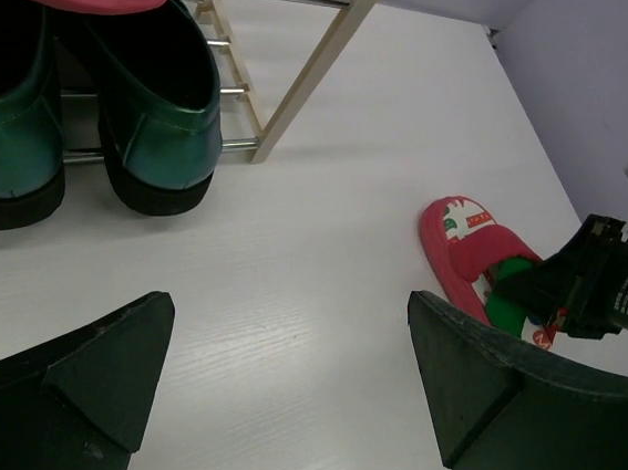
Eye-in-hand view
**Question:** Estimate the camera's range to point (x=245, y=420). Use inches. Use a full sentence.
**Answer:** The estimated depth of point (x=245, y=420) from the camera is 12.8 in.

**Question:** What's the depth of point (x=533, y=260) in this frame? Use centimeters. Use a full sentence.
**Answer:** Looking through the camera, point (x=533, y=260) is about 43.5 cm away.

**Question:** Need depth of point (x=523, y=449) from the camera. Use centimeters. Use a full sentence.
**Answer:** From the viewpoint of this photo, point (x=523, y=449) is 7.3 cm away.

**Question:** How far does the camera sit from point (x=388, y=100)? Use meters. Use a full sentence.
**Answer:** Along the camera's viewing axis, point (x=388, y=100) is 0.568 m out.

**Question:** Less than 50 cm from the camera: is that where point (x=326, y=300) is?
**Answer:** yes

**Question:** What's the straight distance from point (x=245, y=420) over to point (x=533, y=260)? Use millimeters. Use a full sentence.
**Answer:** Between point (x=245, y=420) and point (x=533, y=260), the distance is 316 mm.

